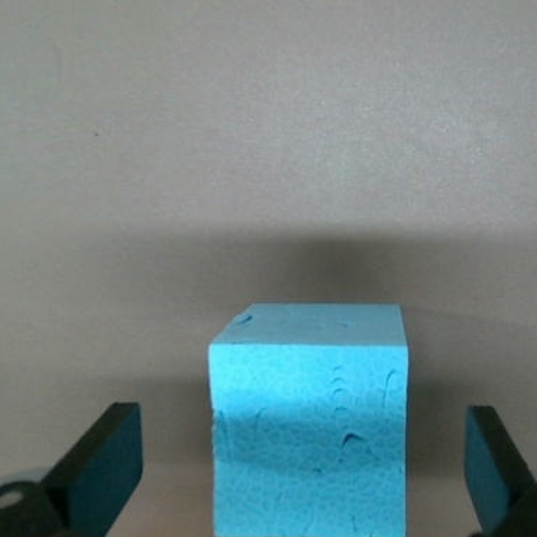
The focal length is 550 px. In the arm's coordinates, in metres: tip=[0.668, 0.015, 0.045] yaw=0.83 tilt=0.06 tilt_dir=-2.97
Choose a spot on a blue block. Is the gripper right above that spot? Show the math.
Blue block: pixel (309, 380)
Where the gripper would land: (305, 417)
Gap right in the picture: about 0.002 m
Gap up in the picture: about 0.014 m
Picture right, in the arm's axes = (cos(yaw), sin(yaw)) = (cos(0.83), sin(0.83)) = (0.675, 0.738)
Picture up, in the arm's axes = (-sin(yaw), cos(yaw)) = (-0.738, 0.675)
Move = gap right * picture right + gap up * picture up = 0.002 * (0.675, 0.738) + 0.014 * (-0.738, 0.675) = (-0.009, 0.011) m
Goal = tip + move = (0.668, 0.015) + (-0.009, 0.011) = (0.659, 0.026) m
Distance to move = sqrt((-0.009)^2 + 0.011^2) = 0.014 m
Lined up (within 0.02 m)? 0.014 < 0.02, so yes
